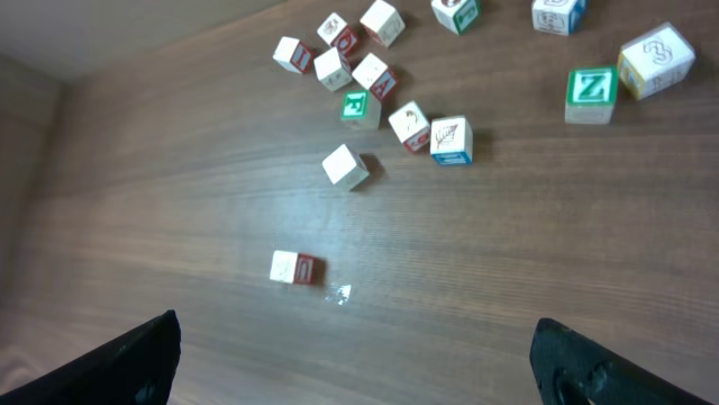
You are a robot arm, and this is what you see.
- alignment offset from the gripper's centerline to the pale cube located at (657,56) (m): 0.21 to the right; 0.06 up
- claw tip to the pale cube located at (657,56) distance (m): 0.29
